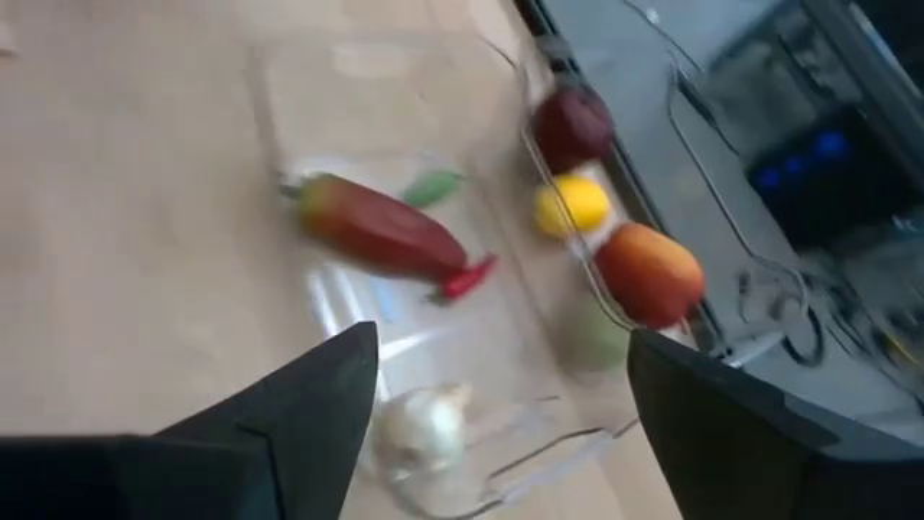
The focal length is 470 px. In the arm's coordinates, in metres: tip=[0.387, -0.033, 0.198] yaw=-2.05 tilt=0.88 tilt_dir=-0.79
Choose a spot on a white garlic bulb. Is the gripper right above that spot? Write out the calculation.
White garlic bulb: pixel (422, 419)
Where the gripper would land: (361, 436)
Offset right in the image ≈ 0.028 m
Offset up in the image ≈ 0.007 m
Image right, in the arm's axes = (cos(yaw), sin(yaw)) = (cos(-2.05), sin(-2.05)) = (-0.461, -0.887)
Image up, in the arm's axes = (-sin(yaw), cos(yaw)) = (0.887, -0.461)
Move = offset right · image right + offset up · image up = 0.028 · (-0.461, -0.887) + 0.007 · (0.887, -0.461) = (-0.007, -0.028) m
Target = tip + move = (0.387, -0.033) + (-0.007, -0.028) = (0.380, -0.061) m
Length of the move = √((-0.007)² + (-0.028)²) = 0.029 m
Lined up (within 0.02 m)? 0.029 ≥ 0.02, so no
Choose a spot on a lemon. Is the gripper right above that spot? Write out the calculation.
Lemon: pixel (585, 197)
Where the gripper would land: (361, 436)
Offset right in the image ≈ 0.153 m
Offset up in the image ≈ 0.184 m
Image right, in the arm's axes = (cos(yaw), sin(yaw)) = (cos(-2.05), sin(-2.05)) = (-0.461, -0.887)
Image up, in the arm's axes = (-sin(yaw), cos(yaw)) = (0.887, -0.461)
Move = offset right · image right + offset up · image up = 0.153 · (-0.461, -0.887) + 0.184 · (0.887, -0.461) = (0.093, -0.221) m
Target = tip + move = (0.387, -0.033) + (0.093, -0.221) = (0.480, -0.254) m
Length of the move = √(0.093² + (-0.221)²) = 0.240 m
Lined up (within 0.02 m)? 0.240 ≥ 0.02, so no
